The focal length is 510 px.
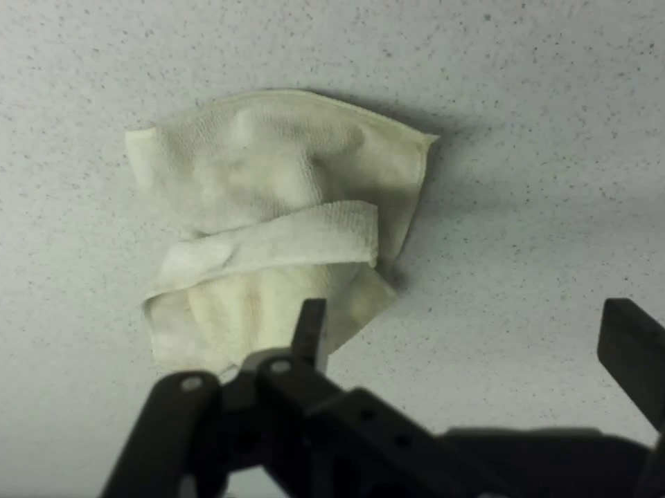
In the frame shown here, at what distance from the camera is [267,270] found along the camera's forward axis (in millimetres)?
280

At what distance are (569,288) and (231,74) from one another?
238 mm

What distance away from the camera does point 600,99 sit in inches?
9.59

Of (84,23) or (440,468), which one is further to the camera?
(84,23)

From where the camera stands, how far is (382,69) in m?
0.254

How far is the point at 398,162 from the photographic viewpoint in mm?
278

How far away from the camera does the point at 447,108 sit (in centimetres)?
25.9

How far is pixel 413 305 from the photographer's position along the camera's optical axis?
0.343 meters

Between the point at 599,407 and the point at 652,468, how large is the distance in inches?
13.73

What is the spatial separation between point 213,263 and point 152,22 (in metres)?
0.127

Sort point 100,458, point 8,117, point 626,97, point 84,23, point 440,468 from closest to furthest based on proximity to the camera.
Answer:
point 440,468
point 626,97
point 84,23
point 8,117
point 100,458

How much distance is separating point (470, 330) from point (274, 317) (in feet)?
0.471

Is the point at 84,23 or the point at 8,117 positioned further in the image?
the point at 8,117

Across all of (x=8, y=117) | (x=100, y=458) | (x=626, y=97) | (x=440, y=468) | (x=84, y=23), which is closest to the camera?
(x=440, y=468)

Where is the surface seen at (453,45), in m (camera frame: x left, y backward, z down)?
(-0.058, -0.241, -0.098)

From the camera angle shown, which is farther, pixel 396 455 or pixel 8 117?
pixel 8 117

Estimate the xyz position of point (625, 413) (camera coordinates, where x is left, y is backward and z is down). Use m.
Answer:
(-0.220, -0.370, 0.124)

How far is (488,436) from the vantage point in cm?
9.4

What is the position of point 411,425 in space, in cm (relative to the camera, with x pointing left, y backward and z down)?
(-1.4, -8.9, 3.1)

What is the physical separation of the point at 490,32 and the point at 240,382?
200 mm

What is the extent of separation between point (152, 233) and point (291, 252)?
4.82 inches

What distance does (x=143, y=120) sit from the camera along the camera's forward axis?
29.3cm

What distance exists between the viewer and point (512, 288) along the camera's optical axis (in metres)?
0.321
